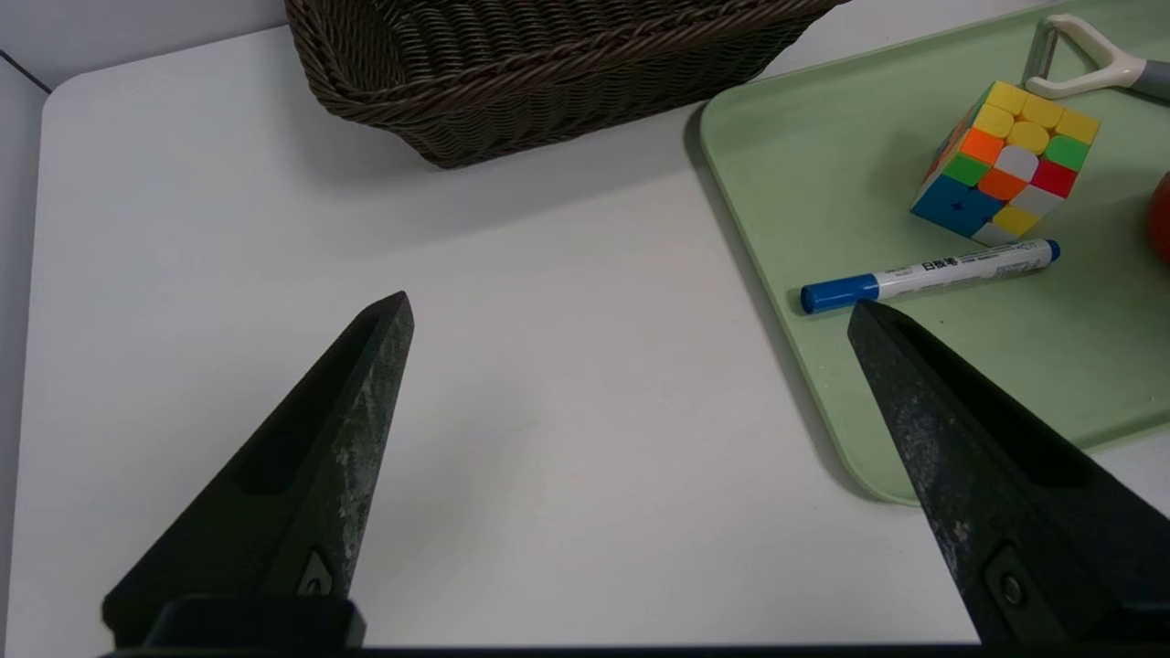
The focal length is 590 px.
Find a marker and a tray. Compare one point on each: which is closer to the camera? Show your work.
Marker: pixel (1013, 259), depth ≈ 31.9 cm
Tray: pixel (823, 135), depth ≈ 37.3 cm
Comparison: 31.9 < 37.3
Closer: marker
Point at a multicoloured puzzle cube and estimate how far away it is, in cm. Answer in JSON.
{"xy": [1013, 152], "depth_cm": 29.7}
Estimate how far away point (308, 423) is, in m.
0.085
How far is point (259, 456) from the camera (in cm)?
7.9
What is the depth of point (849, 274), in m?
0.338
